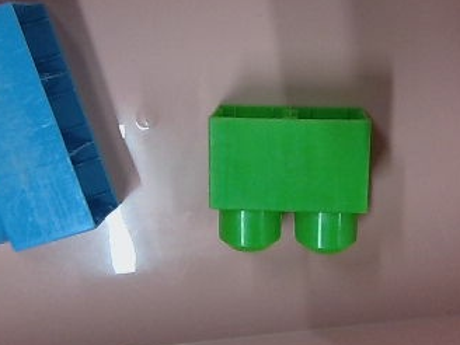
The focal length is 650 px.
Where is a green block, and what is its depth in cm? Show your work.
Pixel: (281, 160)
Edges: (209, 177), (368, 181)
Span in pixels = sqrt((368 - 209)**2 + (181 - 177)**2) = 159 px
Physical span ~ 6.2 cm
Depth = focal length * physical span / span in pixels = 650 * 6.2 / 159 = 25.3 cm
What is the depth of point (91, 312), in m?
0.308
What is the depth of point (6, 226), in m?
0.263
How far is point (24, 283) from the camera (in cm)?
30.7
